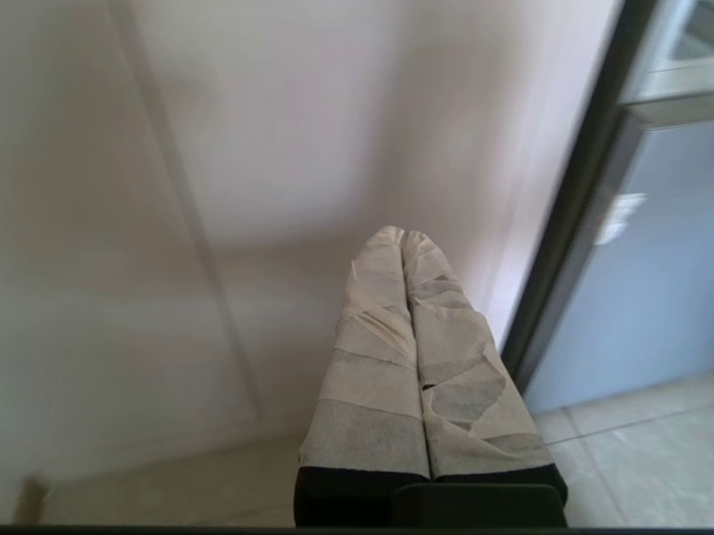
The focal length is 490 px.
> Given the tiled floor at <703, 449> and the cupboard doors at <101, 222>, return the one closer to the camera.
The cupboard doors.
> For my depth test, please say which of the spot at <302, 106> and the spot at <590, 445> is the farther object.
The spot at <590, 445>.
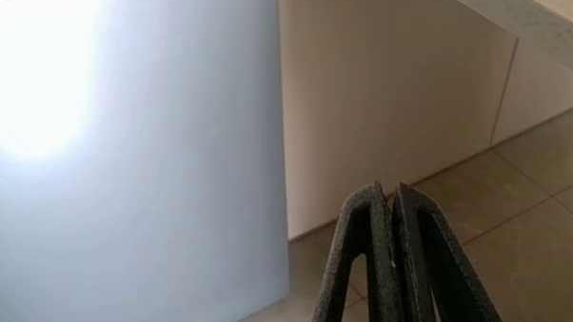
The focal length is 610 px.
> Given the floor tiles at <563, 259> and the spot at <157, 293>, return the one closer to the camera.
The spot at <157, 293>.
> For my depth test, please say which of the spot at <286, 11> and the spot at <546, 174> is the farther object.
The spot at <546, 174>.
